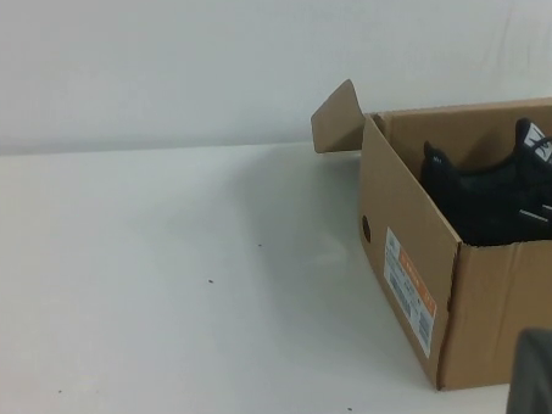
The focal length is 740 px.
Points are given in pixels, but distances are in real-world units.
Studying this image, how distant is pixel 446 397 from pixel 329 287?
15.1 centimetres

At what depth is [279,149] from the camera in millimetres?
876

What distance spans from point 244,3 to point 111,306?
37.6 centimetres

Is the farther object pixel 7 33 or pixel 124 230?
pixel 7 33

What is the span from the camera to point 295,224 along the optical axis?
72.8 cm

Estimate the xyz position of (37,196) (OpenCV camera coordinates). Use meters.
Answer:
(-0.246, -0.010, 0.772)

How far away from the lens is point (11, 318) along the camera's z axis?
599mm

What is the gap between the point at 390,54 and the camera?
2.842ft

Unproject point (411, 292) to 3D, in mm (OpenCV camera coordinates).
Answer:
(102, 65, 555)

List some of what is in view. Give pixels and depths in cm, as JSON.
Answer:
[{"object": "box", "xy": [536, 302], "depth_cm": 49.3}, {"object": "shoe", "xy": [514, 199], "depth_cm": 61.6}]

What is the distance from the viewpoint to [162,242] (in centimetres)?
69.6

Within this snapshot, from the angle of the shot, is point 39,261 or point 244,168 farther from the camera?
point 244,168

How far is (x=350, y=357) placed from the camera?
22.00 inches

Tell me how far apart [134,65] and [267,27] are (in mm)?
154

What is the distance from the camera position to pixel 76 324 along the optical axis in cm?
59.2

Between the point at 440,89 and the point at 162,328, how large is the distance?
48.9cm

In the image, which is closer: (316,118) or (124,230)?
(124,230)

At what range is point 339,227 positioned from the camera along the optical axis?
72.4 cm
